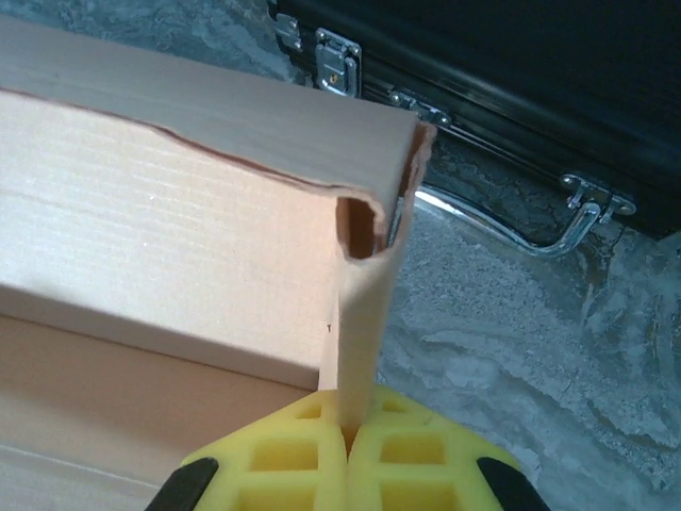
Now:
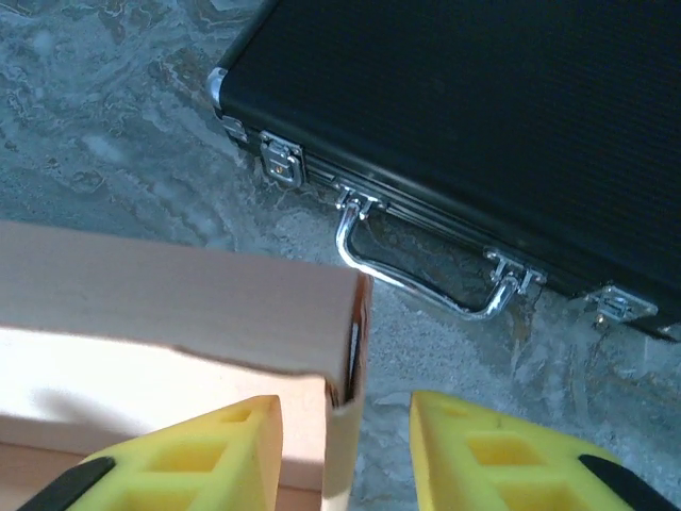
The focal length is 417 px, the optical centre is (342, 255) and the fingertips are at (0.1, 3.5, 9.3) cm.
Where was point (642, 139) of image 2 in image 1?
out of view
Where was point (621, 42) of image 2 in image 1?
out of view
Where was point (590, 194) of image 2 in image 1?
out of view
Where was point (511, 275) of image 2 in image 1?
[592, 201]
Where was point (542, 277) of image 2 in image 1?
[630, 205]
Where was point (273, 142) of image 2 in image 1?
[331, 41]
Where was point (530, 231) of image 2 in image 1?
[625, 141]
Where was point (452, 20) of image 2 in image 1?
out of view
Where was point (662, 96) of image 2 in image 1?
out of view
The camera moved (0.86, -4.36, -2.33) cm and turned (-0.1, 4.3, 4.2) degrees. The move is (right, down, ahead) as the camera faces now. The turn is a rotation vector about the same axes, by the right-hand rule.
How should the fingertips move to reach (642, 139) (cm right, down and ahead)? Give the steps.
Same point in image 1: out of view, so can't triangulate
Depth ≈ 20.8 cm
Right of the camera ≈ 15.2 cm
Down from the camera ≈ -5.9 cm
From the fingertips = (right, down, depth) - fingertips = (15.2, -5.9, 20.8) - (0.1, 3.5, 9.3) = (15.1, -9.4, 11.5) cm
Between the fingers? no
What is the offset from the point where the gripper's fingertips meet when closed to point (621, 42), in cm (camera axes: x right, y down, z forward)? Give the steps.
Same point in image 1: out of view, so can't triangulate
Depth ≈ 22.7 cm
Right of the camera ≈ 15.4 cm
Down from the camera ≈ -11.8 cm
From the fingertips = (right, down, depth) - fingertips = (15.4, -11.8, 22.7) - (0.1, 3.5, 9.3) = (15.3, -15.3, 13.4) cm
Between the fingers? no
